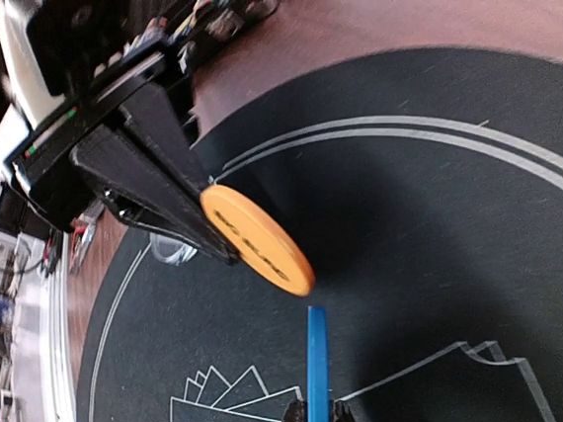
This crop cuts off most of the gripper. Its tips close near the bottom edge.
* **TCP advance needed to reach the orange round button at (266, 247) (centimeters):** 3.4
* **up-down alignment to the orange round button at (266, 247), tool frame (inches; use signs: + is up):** 1.6
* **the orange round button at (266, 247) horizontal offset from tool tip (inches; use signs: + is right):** -0.7
